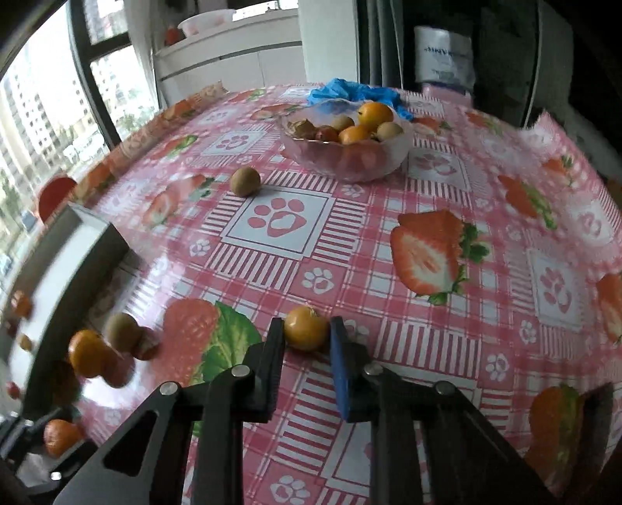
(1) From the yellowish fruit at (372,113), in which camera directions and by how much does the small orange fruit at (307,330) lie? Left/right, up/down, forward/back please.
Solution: Left 0.064m, down 0.179m, back 0.077m
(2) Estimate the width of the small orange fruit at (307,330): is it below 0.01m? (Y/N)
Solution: N
